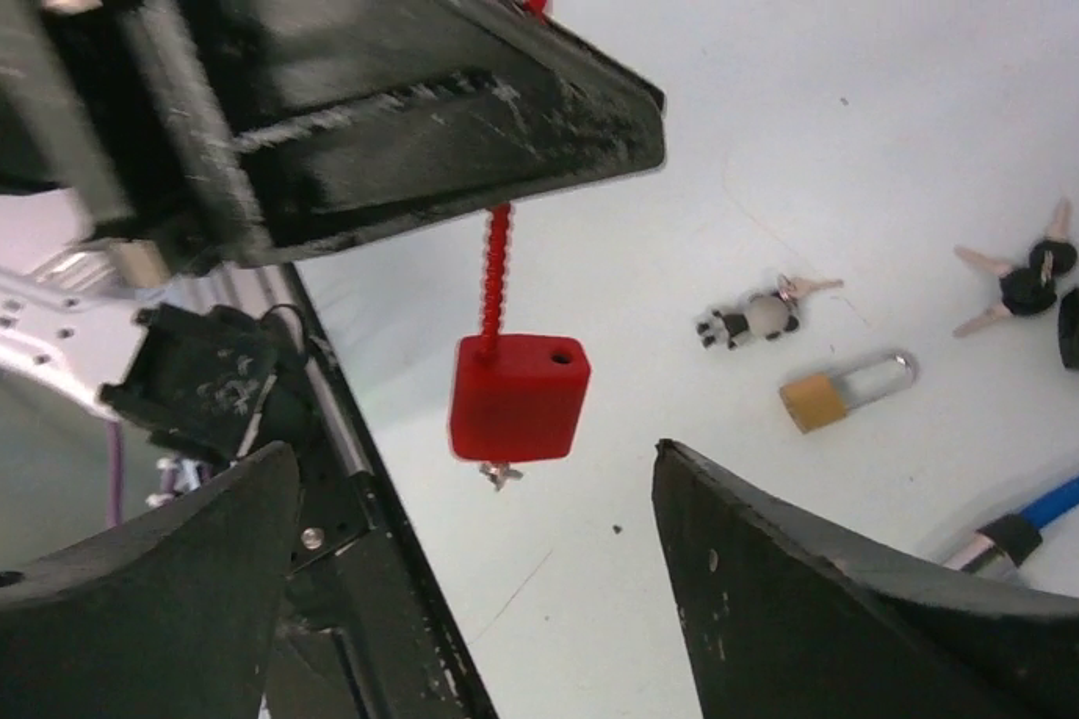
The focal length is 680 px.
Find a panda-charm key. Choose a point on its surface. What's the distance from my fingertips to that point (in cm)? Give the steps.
Where the fingertips would meet: at (475, 456), depth: about 14.9 cm
Panda-charm key: at (765, 317), depth: about 41.3 cm
Ahead = object depth - fingertip depth = 41.3 - 14.9 = 26.4 cm
Right of the fingertips: about 17.7 cm
Down from the fingertips: about -5.5 cm
Straight-line distance = sqrt(ahead^2 + right^2 + down^2) = sqrt(26.4^2 + 17.7^2 + (-5.5)^2) = 32.3 cm
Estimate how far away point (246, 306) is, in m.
0.555
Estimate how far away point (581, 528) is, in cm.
41.2
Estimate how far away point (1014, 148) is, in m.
0.420
